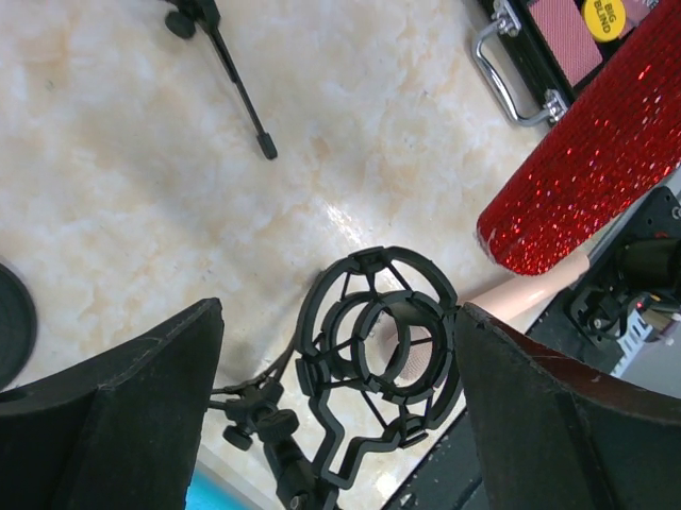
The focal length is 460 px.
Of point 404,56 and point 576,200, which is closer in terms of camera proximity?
point 576,200

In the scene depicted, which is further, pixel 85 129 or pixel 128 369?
pixel 85 129

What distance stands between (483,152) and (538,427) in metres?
0.400

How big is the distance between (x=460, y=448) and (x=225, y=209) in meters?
0.317

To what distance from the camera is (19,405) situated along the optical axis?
6.8cm

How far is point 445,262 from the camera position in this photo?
43.8 centimetres

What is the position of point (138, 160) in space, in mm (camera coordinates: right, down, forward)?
(-152, -71, 342)

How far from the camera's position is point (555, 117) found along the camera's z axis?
1.442ft

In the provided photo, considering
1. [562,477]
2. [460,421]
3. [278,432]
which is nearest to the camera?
[562,477]

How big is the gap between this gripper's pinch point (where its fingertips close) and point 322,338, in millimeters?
75

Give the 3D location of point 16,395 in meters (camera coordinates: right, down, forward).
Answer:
(-0.054, 0.023, 0.075)

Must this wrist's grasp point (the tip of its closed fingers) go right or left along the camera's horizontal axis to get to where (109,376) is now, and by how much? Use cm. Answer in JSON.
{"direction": "left", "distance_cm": 4.1}

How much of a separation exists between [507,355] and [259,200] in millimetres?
299

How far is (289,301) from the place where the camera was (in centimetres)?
38.7

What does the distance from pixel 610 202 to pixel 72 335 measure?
0.344 m

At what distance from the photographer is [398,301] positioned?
21.8 cm

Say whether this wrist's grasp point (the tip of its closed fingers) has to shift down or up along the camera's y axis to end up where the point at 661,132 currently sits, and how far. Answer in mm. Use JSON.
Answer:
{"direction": "up", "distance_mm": 54}

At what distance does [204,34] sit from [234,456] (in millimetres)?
339

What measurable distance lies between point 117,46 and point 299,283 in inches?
8.96

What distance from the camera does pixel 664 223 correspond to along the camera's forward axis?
1.718 feet

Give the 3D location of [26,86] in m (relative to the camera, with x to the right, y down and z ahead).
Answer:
(-0.220, -0.118, 0.315)

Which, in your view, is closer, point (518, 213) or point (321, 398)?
point (518, 213)

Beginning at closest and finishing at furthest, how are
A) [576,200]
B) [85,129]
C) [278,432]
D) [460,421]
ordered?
[576,200], [278,432], [85,129], [460,421]

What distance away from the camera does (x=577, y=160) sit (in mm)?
151

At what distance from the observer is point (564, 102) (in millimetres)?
435

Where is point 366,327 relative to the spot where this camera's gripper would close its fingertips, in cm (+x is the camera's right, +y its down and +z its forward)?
(1.4, 1.3, 5.6)

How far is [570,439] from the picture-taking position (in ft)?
0.245
